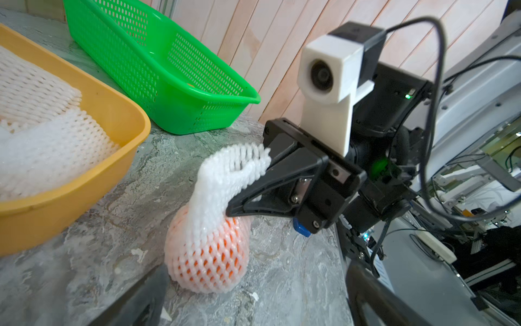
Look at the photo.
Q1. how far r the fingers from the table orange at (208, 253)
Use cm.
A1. 4.4 cm

